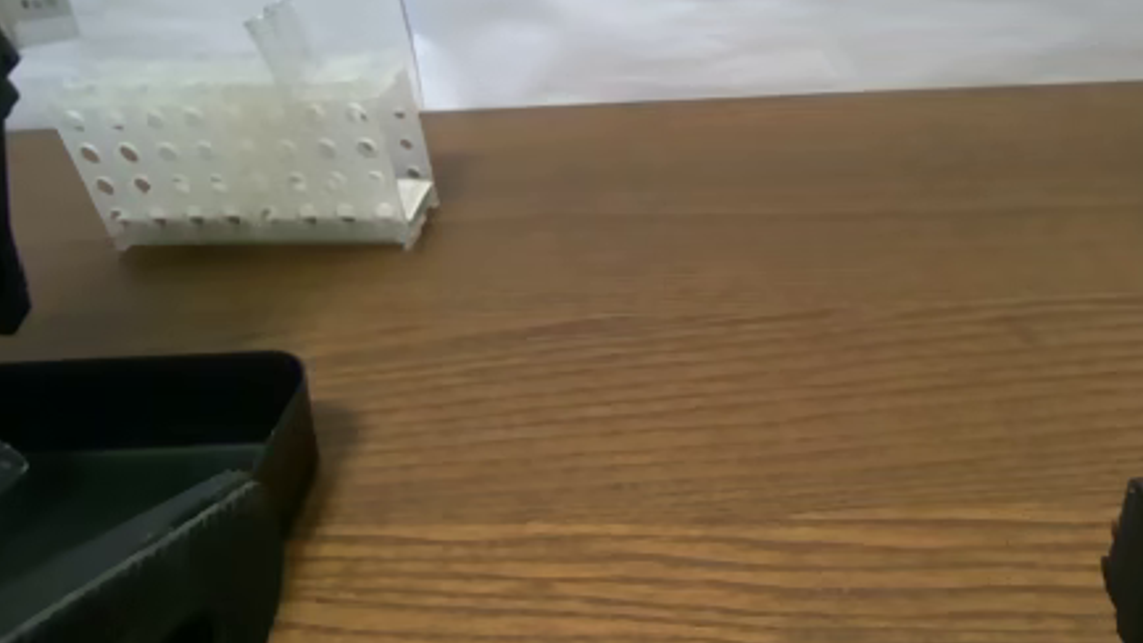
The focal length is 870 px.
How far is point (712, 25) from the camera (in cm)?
60.4
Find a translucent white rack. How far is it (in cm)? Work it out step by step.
Position in the image: (225, 159)
Edge pixels: (56, 125), (417, 121)
Apparent size = √((417 - 56)² + (125 - 121)²) = 361 px
Actual size ≈ 18.6 cm
Depth = focal length × actual size / apparent size = 870 × 18.6 / 361 = 44.8 cm
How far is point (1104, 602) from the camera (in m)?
0.271
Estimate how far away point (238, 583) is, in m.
0.092
